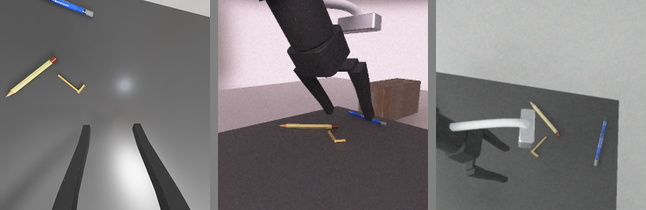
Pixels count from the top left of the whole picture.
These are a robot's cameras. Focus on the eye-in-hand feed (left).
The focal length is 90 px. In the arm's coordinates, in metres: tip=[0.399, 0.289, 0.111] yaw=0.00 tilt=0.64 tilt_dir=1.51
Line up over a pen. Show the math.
Pen: pixel (73, 7)
Where the gripper would land if it went straight down: (107, 114)
Gap right in the picture ≈ -0.063 m
Gap up in the picture ≈ 0.221 m
Picture right, in the arm's axes = (cos(yaw), sin(yaw)) = (cos(0.00), sin(0.00)) = (1.000, 0.000)
Picture up, in the arm's axes = (-sin(yaw), cos(yaw)) = (0.000, 1.000)
Move = gap right × picture right + gap up × picture up = -0.063 × (1.000, 0.000) + 0.221 × (0.000, 1.000) = (-0.063, 0.221) m
Target = tip + move = (0.399, 0.289) + (-0.063, 0.221) = (0.336, 0.510) m
Distance to move = √((-0.063)² + 0.221²) = 0.230 m
Already lined up (within 0.02 m)? 0.230 ≥ 0.02, so no
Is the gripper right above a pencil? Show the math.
Pencil: pixel (32, 75)
Where the gripper would land if it went straight down: (107, 114)
Gap right in the picture ≈ -0.153 m
Gap up in the picture ≈ 0.089 m
Picture right, in the arm's axes = (cos(yaw), sin(yaw)) = (cos(0.00), sin(0.00)) = (1.000, 0.000)
Picture up, in the arm's axes = (-sin(yaw), cos(yaw)) = (0.000, 1.000)
Move = gap right × picture right + gap up × picture up = -0.153 × (1.000, 0.000) + 0.089 × (0.000, 1.000) = (-0.153, 0.089) m
Target = tip + move = (0.399, 0.289) + (-0.153, 0.089) = (0.246, 0.378) m
Distance to move = √((-0.153)² + 0.089²) = 0.177 m
Lined up (within 0.02 m)? 0.177 ≥ 0.02, so no
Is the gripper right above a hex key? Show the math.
Hex key: pixel (71, 85)
Where the gripper would land if it went straight down: (107, 114)
Gap right in the picture ≈ -0.077 m
Gap up in the picture ≈ 0.069 m
Picture right, in the arm's axes = (cos(yaw), sin(yaw)) = (cos(0.00), sin(0.00)) = (1.000, 0.000)
Picture up, in the arm's axes = (-sin(yaw), cos(yaw)) = (0.000, 1.000)
Move = gap right × picture right + gap up × picture up = -0.077 × (1.000, 0.000) + 0.069 × (0.000, 1.000) = (-0.077, 0.069) m
Target = tip + move = (0.399, 0.289) + (-0.077, 0.069) = (0.322, 0.358) m
Distance to move = √((-0.077)² + 0.069²) = 0.103 m
Lined up (within 0.02 m)? 0.103 ≥ 0.02, so no
